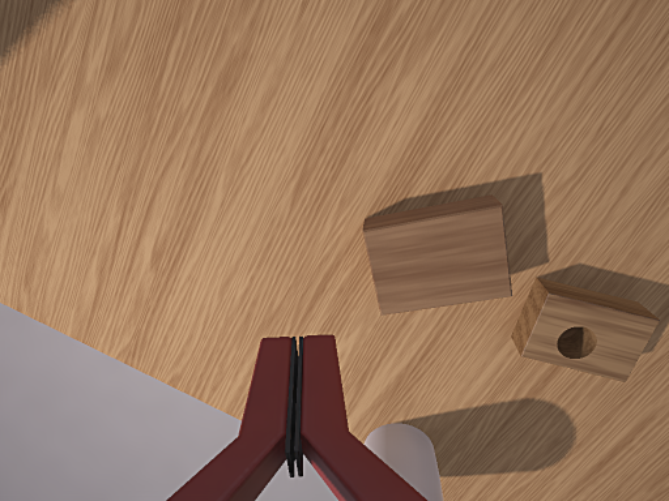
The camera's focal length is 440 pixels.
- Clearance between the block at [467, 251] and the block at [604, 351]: 20 millimetres
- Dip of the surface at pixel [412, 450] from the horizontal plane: 87°
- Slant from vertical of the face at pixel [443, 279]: 90°
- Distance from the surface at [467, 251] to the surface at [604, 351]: 108 millimetres
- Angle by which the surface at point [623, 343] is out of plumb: 90°
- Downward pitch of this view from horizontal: 69°
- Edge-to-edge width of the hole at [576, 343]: 23 millimetres
